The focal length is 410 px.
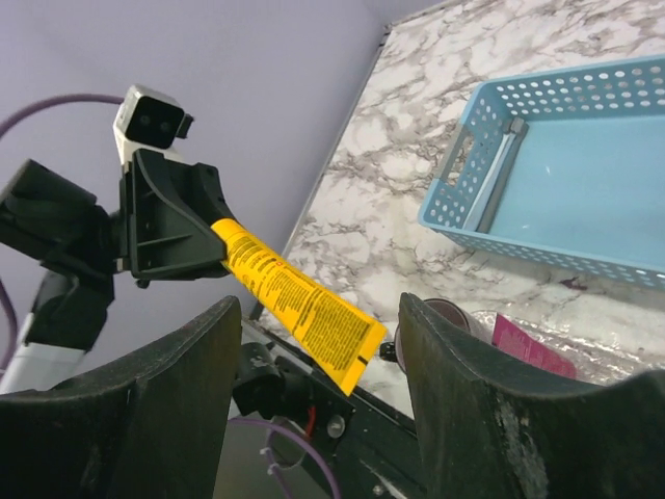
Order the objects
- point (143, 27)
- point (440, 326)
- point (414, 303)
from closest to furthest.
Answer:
point (440, 326)
point (414, 303)
point (143, 27)

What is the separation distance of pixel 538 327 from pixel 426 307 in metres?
0.370

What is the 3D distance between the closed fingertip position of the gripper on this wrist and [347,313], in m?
0.077

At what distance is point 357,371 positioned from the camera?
221 mm

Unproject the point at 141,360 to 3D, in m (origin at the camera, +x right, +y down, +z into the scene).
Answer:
(-0.042, 0.023, 0.088)

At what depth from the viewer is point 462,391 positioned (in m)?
0.073

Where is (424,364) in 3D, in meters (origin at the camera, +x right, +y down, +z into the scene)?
(0.023, 0.028, 0.104)

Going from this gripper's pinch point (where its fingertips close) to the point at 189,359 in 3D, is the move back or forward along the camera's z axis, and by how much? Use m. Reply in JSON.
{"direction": "back", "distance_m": 0.054}

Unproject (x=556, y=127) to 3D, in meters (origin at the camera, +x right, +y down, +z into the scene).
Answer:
(0.283, -0.160, 0.517)

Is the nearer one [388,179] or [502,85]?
[502,85]

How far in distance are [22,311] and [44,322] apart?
1.099ft

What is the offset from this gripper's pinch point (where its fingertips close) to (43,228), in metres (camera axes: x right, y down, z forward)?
(-0.234, -0.039, 0.180)

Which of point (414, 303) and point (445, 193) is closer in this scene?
point (414, 303)

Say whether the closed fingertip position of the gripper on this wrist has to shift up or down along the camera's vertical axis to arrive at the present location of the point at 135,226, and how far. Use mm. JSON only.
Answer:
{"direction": "up", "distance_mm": 39}

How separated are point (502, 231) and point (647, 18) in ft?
1.019

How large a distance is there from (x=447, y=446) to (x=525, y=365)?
2.3 cm

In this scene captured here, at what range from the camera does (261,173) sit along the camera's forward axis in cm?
83.2

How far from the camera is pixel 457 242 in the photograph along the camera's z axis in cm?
52.9

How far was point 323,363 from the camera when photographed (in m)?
0.230

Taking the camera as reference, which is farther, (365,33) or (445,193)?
(365,33)

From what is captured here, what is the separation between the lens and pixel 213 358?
112mm

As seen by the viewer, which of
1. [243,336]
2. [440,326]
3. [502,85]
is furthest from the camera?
[243,336]

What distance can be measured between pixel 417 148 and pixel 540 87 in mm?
228

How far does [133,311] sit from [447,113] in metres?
0.645

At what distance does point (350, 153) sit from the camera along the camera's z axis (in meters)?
0.812

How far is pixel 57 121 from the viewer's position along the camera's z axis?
24.10 inches

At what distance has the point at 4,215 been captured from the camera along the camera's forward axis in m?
0.313
